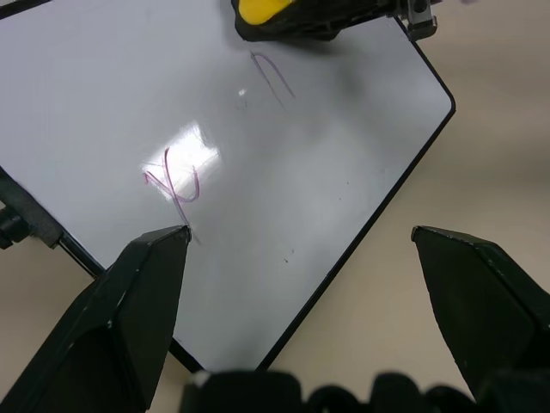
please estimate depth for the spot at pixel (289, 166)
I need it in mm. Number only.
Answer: 186
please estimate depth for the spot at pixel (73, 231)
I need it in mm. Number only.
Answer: 133
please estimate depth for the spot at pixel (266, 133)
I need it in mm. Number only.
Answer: 183
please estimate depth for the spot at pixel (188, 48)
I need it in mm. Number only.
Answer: 169
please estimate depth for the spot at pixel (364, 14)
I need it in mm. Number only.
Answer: 173
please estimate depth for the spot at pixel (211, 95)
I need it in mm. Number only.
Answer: 171
